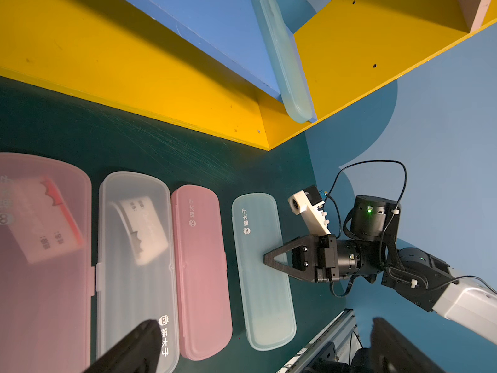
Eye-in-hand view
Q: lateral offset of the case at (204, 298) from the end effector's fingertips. Estimate: 8.3 cm left.
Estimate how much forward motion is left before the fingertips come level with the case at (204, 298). Estimated 13.8 cm.
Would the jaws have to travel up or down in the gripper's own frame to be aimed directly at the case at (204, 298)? Go down.
